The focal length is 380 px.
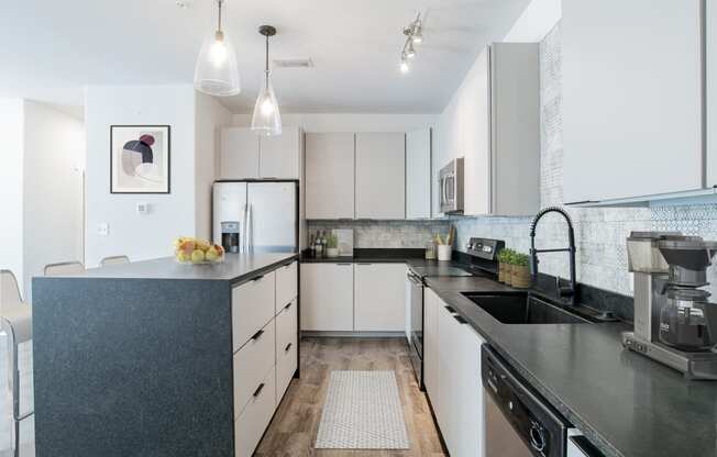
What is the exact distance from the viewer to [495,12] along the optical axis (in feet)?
7.64

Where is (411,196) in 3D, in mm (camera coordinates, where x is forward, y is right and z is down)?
(4273, 602, -366)

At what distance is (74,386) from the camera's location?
160 cm

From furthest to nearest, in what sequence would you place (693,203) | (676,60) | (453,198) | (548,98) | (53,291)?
(453,198) > (548,98) > (53,291) > (693,203) > (676,60)

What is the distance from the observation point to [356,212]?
434 cm

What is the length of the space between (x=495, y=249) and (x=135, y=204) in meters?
3.31

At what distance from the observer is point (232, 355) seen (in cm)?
162

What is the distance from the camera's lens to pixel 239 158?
13.4 feet

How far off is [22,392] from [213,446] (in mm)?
2198

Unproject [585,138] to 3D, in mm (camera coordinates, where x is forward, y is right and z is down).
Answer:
(1157, 694, -274)

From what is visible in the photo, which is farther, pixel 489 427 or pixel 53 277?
pixel 53 277

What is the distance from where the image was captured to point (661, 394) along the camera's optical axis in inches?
31.4

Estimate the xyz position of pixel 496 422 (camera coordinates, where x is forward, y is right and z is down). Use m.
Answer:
(1.19, 0.43, 0.61)

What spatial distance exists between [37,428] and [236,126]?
139 inches

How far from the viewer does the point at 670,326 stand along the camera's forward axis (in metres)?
0.95

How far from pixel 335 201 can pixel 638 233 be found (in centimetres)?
346

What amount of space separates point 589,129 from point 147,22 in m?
2.69

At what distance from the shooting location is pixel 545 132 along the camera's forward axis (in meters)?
2.05

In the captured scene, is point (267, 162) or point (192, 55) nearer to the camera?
point (192, 55)

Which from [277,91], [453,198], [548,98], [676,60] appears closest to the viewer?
[676,60]

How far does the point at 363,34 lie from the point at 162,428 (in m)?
2.55

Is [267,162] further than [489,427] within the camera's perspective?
Yes

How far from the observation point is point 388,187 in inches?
170
